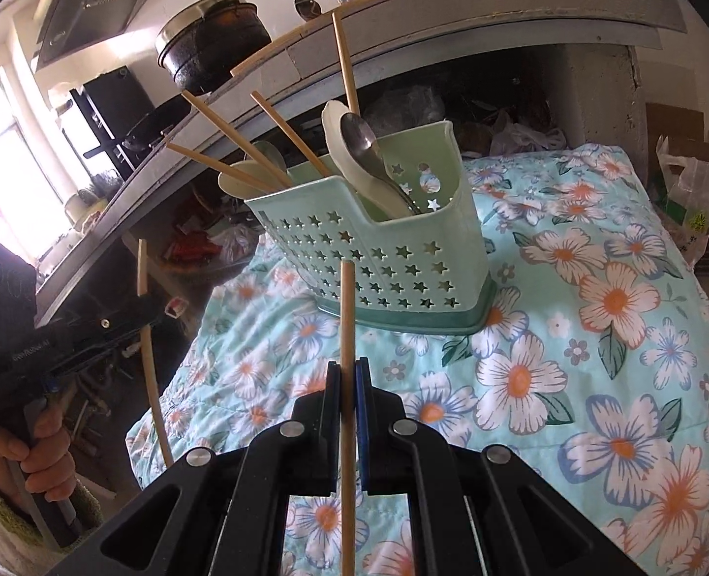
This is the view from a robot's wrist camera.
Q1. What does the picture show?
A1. A black gripper holds a wooden stick in front of a green, star-patterned utensil holder on a floral cloth, with another hand-held gripper at the left.

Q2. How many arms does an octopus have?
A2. Eight arms

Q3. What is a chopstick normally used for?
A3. It is used in pairs to pick up food.

Q4. How far off is the point at (x=363, y=136) from whoever took this picture (metres)? Leave out the unit.
A4. 0.187

Q5. Order the point at (x=516, y=377) and the point at (x=407, y=202) by distance to the camera: which is closest?
A5. point at (x=516, y=377)

Q6. Depth estimate for the point at (x=331, y=196), please. Report lengths in metres. Leave out the unit.
A6. 0.178

